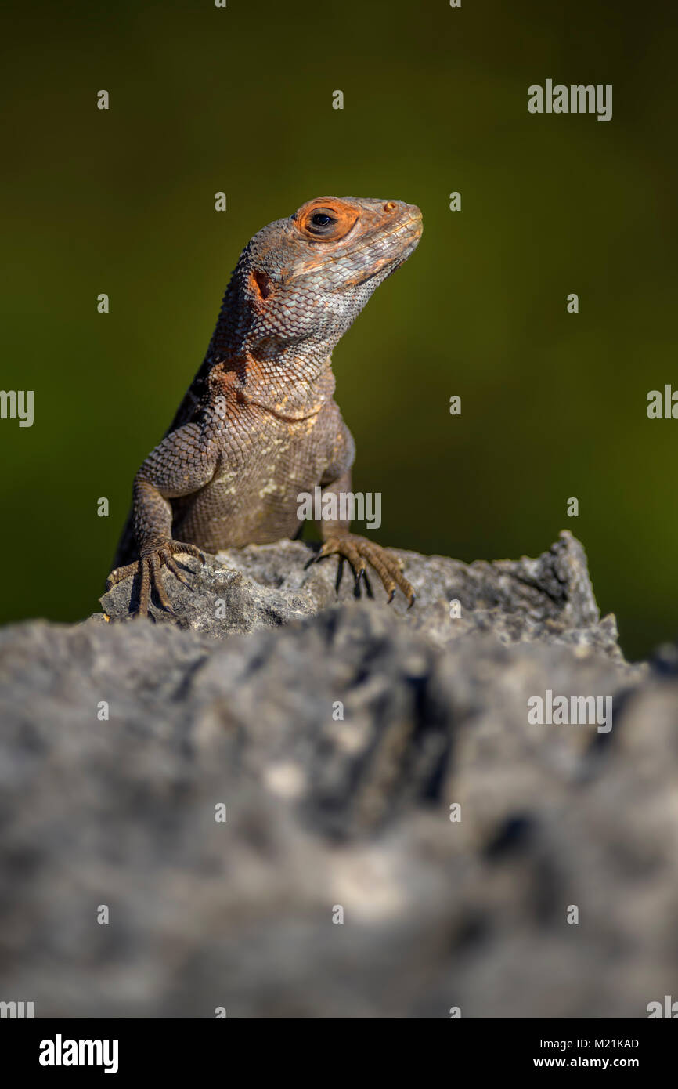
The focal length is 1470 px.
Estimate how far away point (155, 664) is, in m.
0.24
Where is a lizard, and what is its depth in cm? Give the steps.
Position in the image: (270, 399)
Edge pixels: (172, 612), (358, 200)
Apparent size = sqrt((358 - 172)^2 + (612 - 200)^2) = 452 px
Physical size: about 11.5 cm
Distance from the camera = focal length * physical size / apparent size = 1470 * 11.5 / 452 = 37.4 cm
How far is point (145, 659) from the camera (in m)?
0.24
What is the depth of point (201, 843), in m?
0.21
